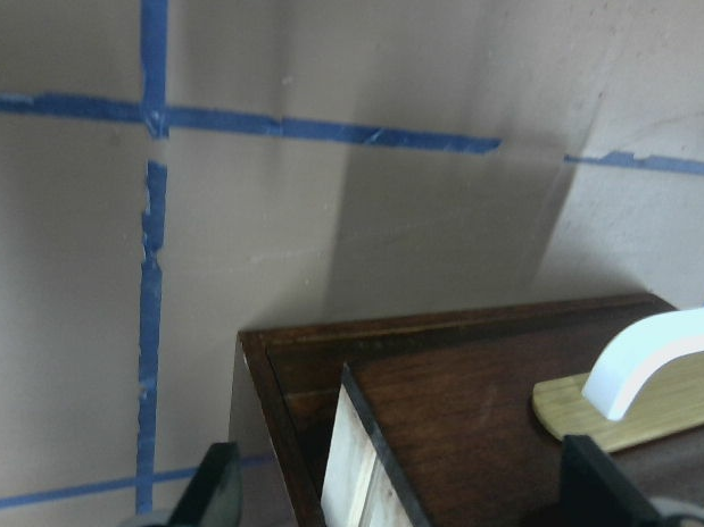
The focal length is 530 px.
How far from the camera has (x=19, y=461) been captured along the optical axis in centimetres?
29.9

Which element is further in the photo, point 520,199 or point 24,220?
point 520,199

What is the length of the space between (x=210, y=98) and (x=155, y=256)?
0.083 meters

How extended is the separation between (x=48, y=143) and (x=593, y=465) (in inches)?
8.73

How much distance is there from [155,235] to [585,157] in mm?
257

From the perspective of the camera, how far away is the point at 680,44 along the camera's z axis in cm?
30.3

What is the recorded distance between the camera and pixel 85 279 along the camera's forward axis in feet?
0.825

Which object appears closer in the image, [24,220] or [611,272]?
[24,220]

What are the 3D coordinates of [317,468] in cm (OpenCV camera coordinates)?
(-1.5, 8.9, 22.8)

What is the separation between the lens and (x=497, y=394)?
238mm

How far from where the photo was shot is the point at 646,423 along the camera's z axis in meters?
0.235

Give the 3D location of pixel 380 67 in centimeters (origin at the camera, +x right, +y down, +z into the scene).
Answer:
(1.3, -9.1, 24.4)

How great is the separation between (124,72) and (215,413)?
213 mm

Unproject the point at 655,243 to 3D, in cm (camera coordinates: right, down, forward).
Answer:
(23.7, -1.6, 40.7)

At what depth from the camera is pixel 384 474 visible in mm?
192

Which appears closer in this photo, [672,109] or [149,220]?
[149,220]

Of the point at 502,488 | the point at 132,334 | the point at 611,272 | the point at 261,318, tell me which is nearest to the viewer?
the point at 502,488

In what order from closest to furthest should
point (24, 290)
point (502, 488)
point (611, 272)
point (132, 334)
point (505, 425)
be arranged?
point (502, 488)
point (505, 425)
point (24, 290)
point (132, 334)
point (611, 272)

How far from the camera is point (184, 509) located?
0.373ft

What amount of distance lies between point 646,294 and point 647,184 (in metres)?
0.115

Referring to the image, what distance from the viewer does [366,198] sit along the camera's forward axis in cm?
28.4

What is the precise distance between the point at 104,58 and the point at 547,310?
316 mm

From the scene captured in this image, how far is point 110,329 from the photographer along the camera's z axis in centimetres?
27.2
